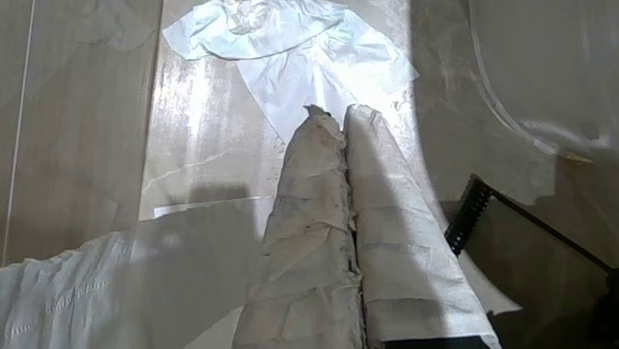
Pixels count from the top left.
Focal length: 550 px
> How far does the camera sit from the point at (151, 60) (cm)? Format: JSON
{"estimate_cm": 59.1}
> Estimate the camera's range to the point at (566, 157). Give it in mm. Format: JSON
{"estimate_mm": 643}
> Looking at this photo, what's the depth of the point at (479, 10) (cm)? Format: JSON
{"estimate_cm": 61.3}
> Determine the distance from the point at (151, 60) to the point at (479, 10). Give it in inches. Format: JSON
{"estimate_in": 14.3}
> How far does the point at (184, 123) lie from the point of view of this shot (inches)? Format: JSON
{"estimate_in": 24.0}
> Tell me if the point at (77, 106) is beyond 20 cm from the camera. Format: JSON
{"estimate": true}
